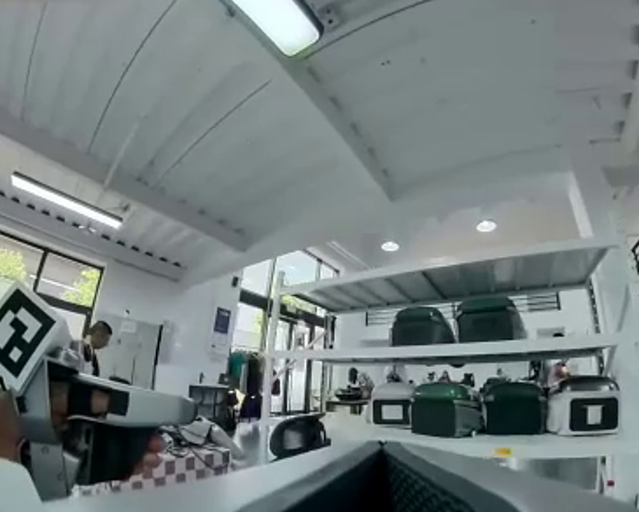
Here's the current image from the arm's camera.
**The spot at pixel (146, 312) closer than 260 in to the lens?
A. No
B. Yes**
B

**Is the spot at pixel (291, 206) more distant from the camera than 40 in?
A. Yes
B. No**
A

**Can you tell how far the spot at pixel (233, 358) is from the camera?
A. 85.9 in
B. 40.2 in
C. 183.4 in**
C

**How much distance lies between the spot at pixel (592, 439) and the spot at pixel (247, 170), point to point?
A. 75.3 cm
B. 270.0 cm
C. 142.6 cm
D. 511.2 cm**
B

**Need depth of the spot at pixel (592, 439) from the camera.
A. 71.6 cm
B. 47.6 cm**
B

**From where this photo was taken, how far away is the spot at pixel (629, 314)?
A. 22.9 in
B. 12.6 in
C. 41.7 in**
A

